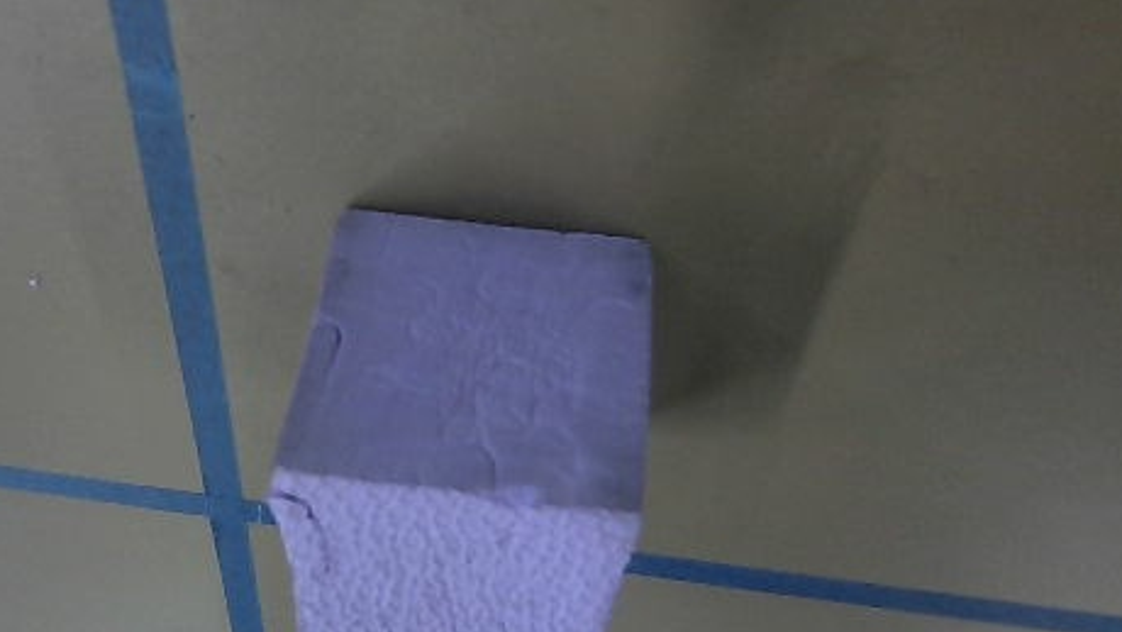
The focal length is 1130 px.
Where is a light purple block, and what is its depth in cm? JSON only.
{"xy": [457, 484], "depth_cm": 16.8}
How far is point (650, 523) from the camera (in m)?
0.272
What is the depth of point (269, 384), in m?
0.255
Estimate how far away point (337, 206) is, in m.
0.214
